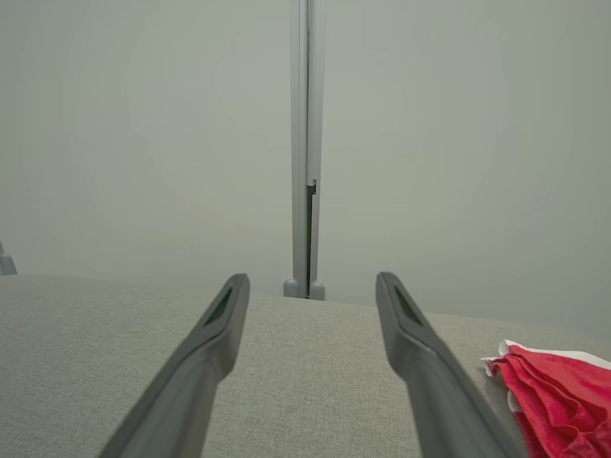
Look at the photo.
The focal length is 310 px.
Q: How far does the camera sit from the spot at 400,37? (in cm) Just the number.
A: 60.3
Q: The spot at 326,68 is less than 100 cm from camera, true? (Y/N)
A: Y.
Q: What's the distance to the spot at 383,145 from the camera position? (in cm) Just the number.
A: 67.0
